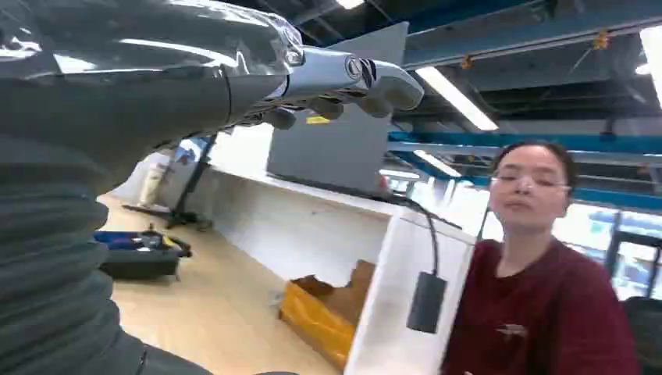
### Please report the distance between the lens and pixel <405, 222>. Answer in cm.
About 45.7 cm

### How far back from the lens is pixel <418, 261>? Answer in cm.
About 48.0 cm

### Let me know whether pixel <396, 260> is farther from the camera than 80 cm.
Nope

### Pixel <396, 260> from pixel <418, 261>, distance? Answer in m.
About 0.041 m

